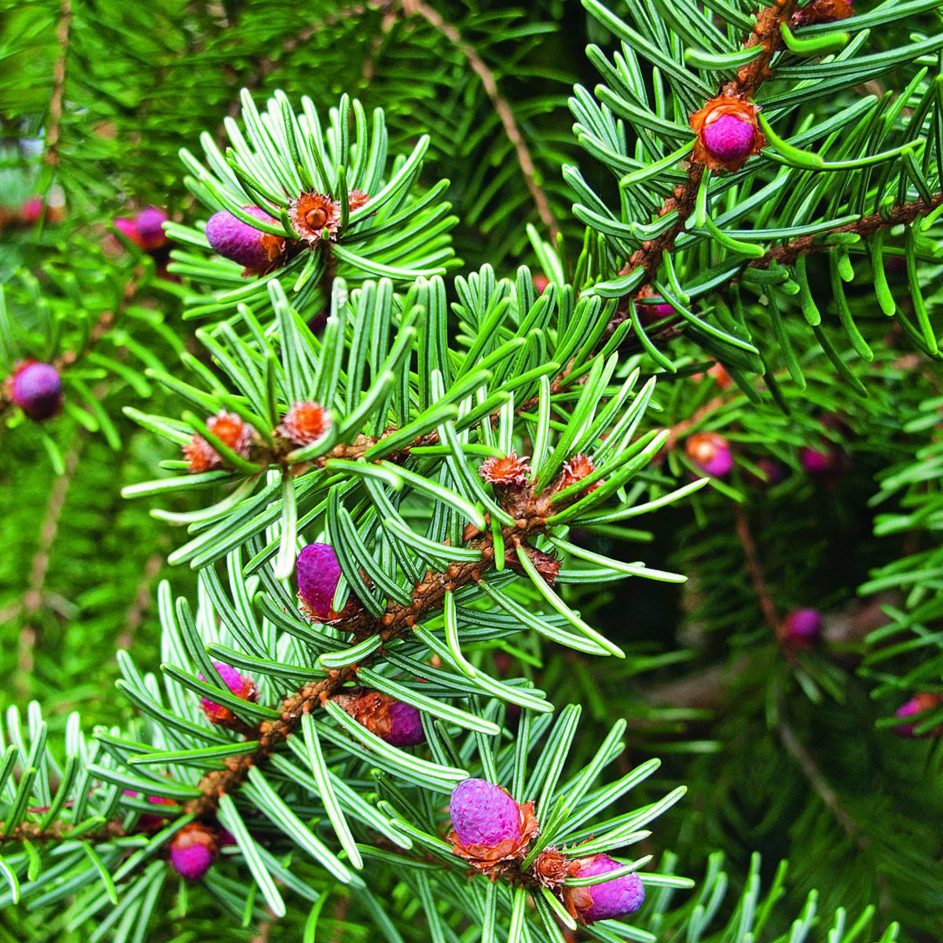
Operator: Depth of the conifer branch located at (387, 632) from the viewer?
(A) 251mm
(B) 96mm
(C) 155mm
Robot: (C) 155mm
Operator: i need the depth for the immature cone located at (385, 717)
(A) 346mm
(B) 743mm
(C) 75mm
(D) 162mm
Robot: (D) 162mm
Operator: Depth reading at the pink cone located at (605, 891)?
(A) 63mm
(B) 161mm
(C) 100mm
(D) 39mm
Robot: (B) 161mm
